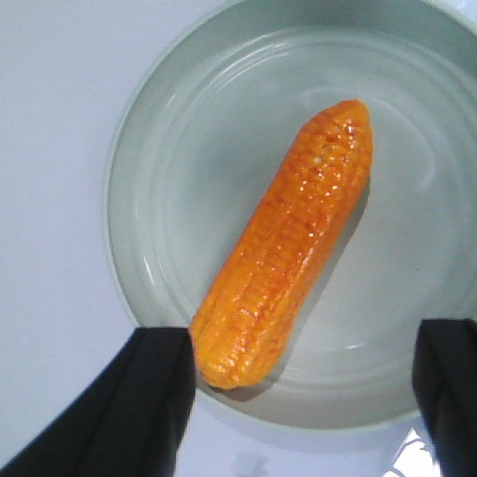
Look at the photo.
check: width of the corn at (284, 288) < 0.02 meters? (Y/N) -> N
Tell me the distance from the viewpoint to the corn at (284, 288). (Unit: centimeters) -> About 19.8 centimeters.
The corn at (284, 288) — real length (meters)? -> About 0.132 meters.
